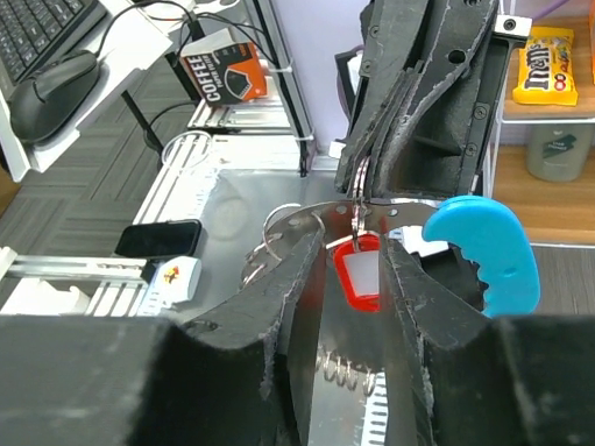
The distance from the fingertips to the light-blue crescent tag seen at (487, 254) is 56 mm.
The red-headed key seen at (356, 273) lies roughly 13 mm from the fingertips.
